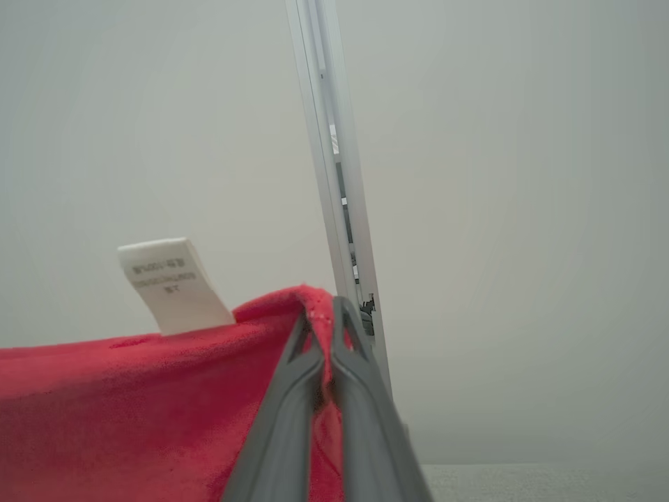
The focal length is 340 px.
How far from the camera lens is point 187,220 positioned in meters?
0.69

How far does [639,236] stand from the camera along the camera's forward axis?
53.7 cm

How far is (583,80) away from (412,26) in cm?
26.6

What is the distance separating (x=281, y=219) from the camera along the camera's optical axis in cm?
65.5

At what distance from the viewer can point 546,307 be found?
57.7 cm

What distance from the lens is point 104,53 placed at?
66.6cm

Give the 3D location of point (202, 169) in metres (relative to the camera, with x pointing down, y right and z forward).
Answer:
(-0.156, -0.256, 0.667)

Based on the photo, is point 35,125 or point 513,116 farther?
point 35,125

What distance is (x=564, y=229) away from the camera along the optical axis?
560mm

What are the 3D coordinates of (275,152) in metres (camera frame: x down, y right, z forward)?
(-0.179, -0.109, 0.636)

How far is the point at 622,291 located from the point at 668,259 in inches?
3.06

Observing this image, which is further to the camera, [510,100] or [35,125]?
[35,125]

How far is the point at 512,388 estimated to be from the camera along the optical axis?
60.1cm

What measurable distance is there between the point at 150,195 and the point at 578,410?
0.89m

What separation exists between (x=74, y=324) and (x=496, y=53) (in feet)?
3.30

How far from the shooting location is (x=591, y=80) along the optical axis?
52.5 centimetres

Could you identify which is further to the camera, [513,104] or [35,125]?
[35,125]
